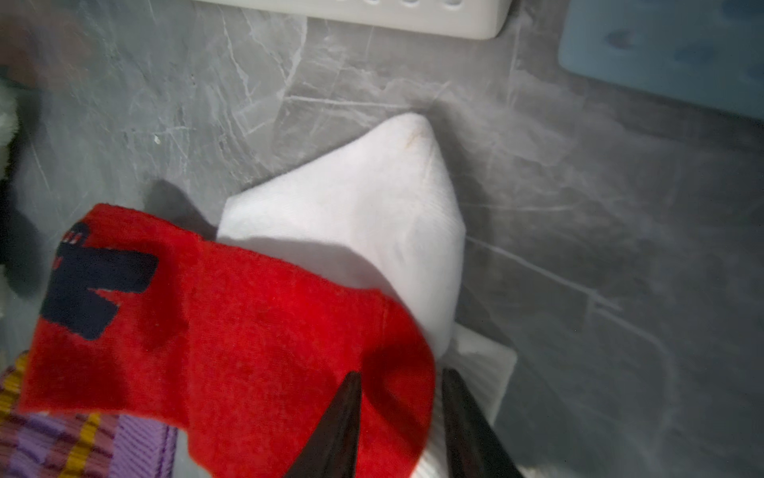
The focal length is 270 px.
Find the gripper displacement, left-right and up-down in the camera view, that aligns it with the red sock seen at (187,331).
0.091 m to the left, 0.000 m up.
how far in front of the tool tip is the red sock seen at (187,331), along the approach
Around 0.023 m.
